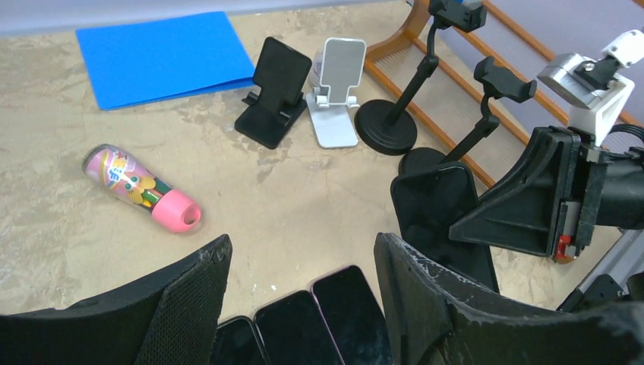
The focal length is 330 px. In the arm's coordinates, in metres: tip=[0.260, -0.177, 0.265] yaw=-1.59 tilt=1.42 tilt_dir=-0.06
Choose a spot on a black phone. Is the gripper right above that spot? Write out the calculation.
Black phone: at (235, 349)
Where the gripper would land: (256, 331)
Error right in the image ≈ -0.019 m
Error up in the image ≈ -0.017 m
Image right, in the arm's axes = (cos(yaw), sin(yaw)) = (cos(-1.59), sin(-1.59)) = (-0.019, -1.000)
Image up, in the arm's axes = (-sin(yaw), cos(yaw)) = (1.000, -0.019)
Move = error right · image right + error up · image up = -0.019 · (-0.019, -1.000) + (-0.017) · (1.000, -0.019) = (-0.017, 0.019) m
Target = tip + move = (0.260, -0.177) + (-0.017, 0.019) = (0.243, -0.158) m
Distance to move = √((-0.017)² + 0.019²) = 0.025 m
Lined up (within 0.02 m)? 0.025 ≥ 0.02, so no
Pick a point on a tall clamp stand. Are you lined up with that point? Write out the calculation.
Tall clamp stand: at (385, 125)
Where the gripper would land: (256, 331)
Error right in the image ≈ 0.173 m
Error up in the image ≈ 0.320 m
Image right, in the arm's axes = (cos(yaw), sin(yaw)) = (cos(-1.59), sin(-1.59)) = (-0.019, -1.000)
Image up, in the arm's axes = (-sin(yaw), cos(yaw)) = (1.000, -0.019)
Move = error right · image right + error up · image up = 0.173 · (-0.019, -1.000) + 0.320 · (1.000, -0.019) = (0.317, -0.179) m
Target = tip + move = (0.260, -0.177) + (0.317, -0.179) = (0.577, -0.356) m
Distance to move = √(0.317² + (-0.179)²) = 0.364 m
Lined up (within 0.02 m)? 0.364 ≥ 0.02, so no
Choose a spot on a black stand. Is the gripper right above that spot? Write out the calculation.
Black stand: at (264, 122)
Where the gripper would land: (256, 331)
Error right in the image ≈ -0.021 m, ignoring height (the point only appears right of the landing spot because of the viewpoint)
Error up in the image ≈ 0.283 m
Image right, in the arm's axes = (cos(yaw), sin(yaw)) = (cos(-1.59), sin(-1.59)) = (-0.019, -1.000)
Image up, in the arm's axes = (-sin(yaw), cos(yaw)) = (1.000, -0.019)
Move = error right · image right + error up · image up = -0.021 · (-0.019, -1.000) + 0.283 · (1.000, -0.019) = (0.283, 0.016) m
Target = tip + move = (0.260, -0.177) + (0.283, 0.016) = (0.543, -0.161) m
Distance to move = √(0.283² + 0.016²) = 0.283 m
Lined up (within 0.02 m)? 0.283 ≥ 0.02, so no
